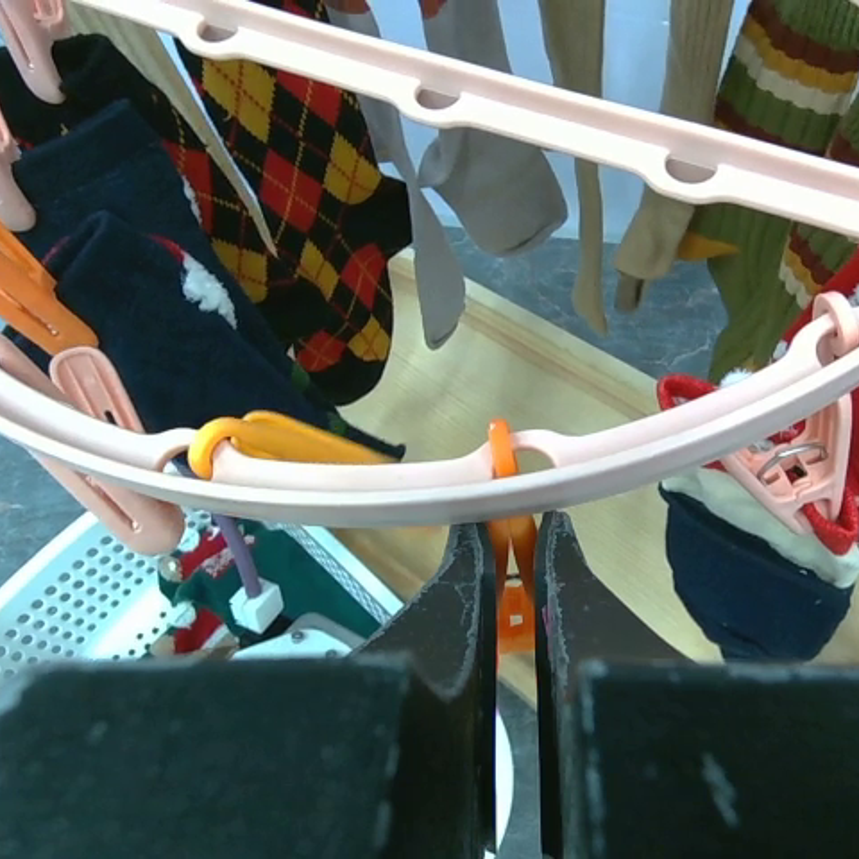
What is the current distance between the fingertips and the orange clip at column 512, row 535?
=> ~24 mm
